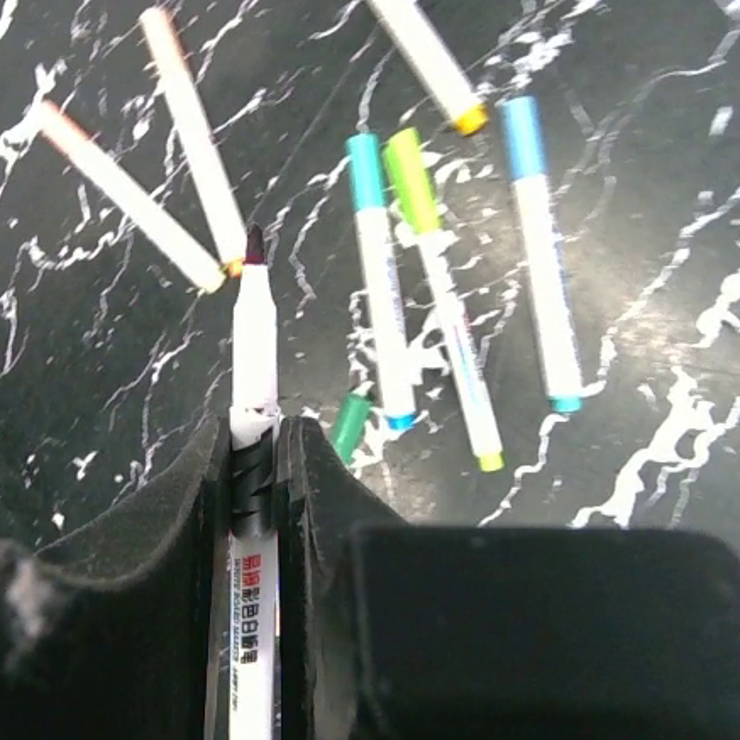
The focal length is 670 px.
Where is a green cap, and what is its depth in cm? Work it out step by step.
Location: (408, 176)
Edges: (397, 134), (424, 230)
Size in the image = sqrt((424 - 397)^2 + (230 - 134)^2) = 100 px
Actual size ≈ 4.0 cm
Distance from the camera = focal length * actual size / size in the image = 670 * 4.0 / 100 = 26.8 cm
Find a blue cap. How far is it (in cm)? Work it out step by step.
Location: (519, 110)
Edges: (517, 99), (529, 174)
Size in the image = sqrt((529 - 517)^2 + (174 - 99)^2) = 76 px
Actual size ≈ 2.9 cm
Distance from the camera = focal length * actual size / size in the image = 670 * 2.9 / 76 = 25.6 cm
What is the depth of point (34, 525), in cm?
34.1
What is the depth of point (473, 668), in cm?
3.1
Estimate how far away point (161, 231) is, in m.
0.301
